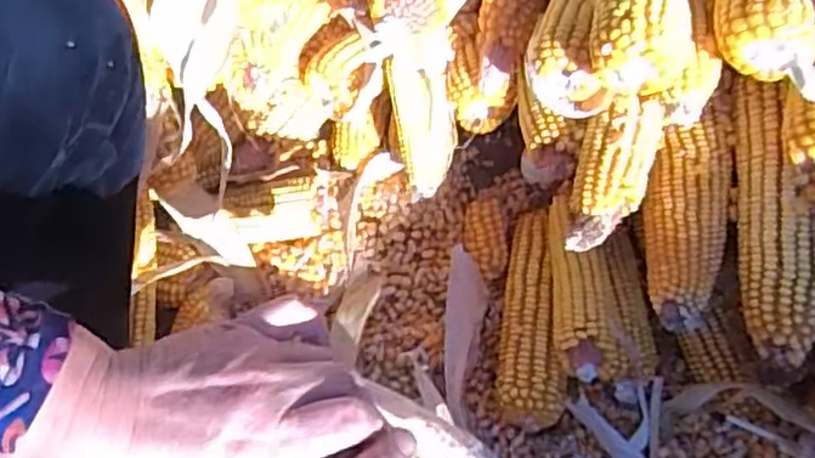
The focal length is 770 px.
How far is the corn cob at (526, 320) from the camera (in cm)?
62.2
